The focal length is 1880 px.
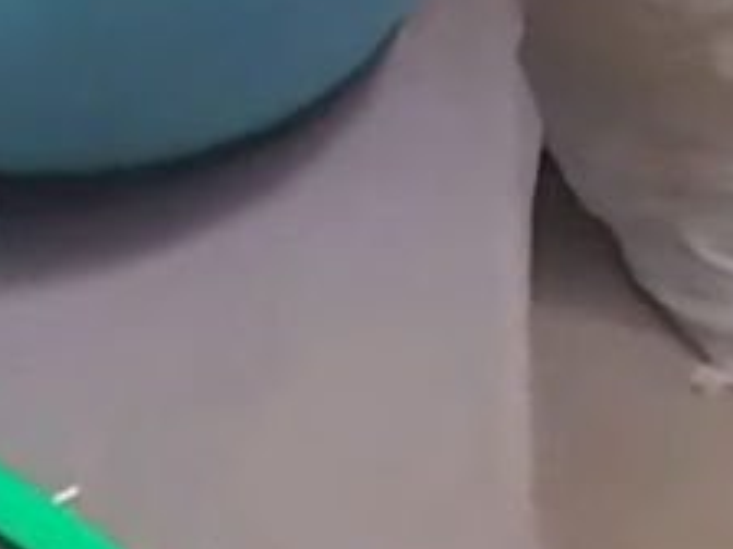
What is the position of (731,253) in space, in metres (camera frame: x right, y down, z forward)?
(0.294, -0.017, 1.512)

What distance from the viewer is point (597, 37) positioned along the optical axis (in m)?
1.383

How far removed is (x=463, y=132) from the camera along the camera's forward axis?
23.15 inches

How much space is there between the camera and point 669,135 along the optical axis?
1.457m

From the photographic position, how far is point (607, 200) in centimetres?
153.0

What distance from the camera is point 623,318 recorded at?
1.522 meters

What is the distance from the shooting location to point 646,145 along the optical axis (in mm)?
1466

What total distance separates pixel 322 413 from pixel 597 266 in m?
1.030

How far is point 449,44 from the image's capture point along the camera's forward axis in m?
0.630

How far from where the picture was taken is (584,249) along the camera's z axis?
1565mm

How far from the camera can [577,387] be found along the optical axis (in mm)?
1445

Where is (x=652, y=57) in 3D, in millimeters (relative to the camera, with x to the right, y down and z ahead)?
(213, -162, 1401)

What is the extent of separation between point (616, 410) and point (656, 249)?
17.1cm

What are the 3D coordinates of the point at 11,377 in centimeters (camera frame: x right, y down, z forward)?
(-10.6, 3.1, 56.1)
